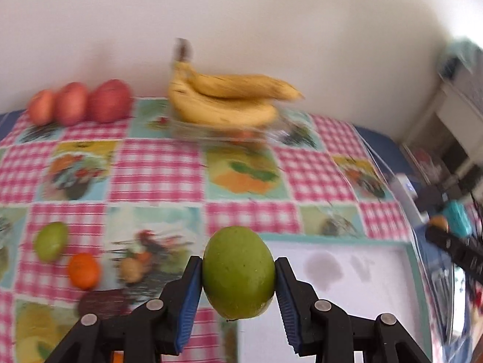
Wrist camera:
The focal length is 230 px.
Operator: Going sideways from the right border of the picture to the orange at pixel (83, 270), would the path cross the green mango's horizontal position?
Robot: Yes.
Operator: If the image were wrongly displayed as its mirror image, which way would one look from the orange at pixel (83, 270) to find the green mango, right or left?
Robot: Left.
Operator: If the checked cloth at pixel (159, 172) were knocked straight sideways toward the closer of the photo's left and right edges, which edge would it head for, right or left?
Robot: Left.
